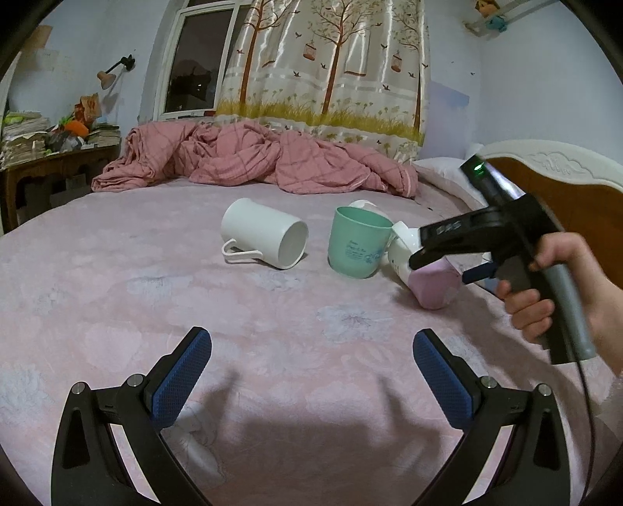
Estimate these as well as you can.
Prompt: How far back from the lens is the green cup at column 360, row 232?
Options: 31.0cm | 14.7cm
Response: 31.0cm

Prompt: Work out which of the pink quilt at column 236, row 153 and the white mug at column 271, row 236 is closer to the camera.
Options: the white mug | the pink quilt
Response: the white mug

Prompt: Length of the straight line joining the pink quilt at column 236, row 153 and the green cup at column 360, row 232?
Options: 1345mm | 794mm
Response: 794mm

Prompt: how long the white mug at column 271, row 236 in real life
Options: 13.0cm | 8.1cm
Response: 13.0cm

